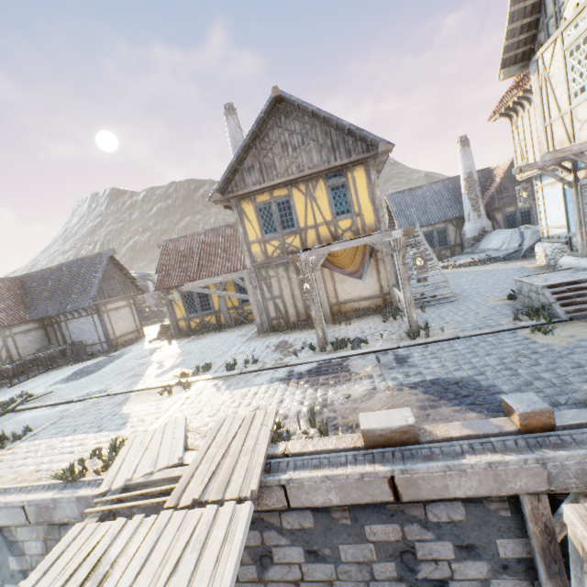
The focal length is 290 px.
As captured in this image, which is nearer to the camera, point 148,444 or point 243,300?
point 148,444

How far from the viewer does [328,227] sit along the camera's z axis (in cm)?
1177

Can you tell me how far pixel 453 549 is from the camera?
379 cm

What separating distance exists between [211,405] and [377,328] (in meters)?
5.69

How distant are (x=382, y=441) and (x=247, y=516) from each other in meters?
1.98

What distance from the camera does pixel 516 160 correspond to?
12953 millimetres

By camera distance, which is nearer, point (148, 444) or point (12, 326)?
point (148, 444)

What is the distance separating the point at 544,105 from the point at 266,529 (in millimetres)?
12684

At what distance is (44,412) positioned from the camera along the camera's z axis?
9.52m

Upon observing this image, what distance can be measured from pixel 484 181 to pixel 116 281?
26.8 metres

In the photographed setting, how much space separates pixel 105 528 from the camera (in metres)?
3.58

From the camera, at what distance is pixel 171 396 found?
8.14m

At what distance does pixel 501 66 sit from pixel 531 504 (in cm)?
1194

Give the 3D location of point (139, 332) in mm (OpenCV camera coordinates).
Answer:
(-10583, 2685, 20219)

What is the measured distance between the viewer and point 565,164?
8578mm

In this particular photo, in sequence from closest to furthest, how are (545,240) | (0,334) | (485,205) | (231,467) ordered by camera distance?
(231,467)
(545,240)
(0,334)
(485,205)

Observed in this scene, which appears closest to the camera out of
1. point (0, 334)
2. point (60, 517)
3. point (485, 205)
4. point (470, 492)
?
point (470, 492)

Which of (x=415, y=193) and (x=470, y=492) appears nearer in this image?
(x=470, y=492)

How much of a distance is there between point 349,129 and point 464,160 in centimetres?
1334

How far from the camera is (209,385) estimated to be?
8297 millimetres

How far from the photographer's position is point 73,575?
122 inches

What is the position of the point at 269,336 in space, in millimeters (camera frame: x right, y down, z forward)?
(-1020, 1790, 12320)

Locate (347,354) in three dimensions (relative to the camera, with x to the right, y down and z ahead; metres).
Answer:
(1.46, 1.66, 8.00)
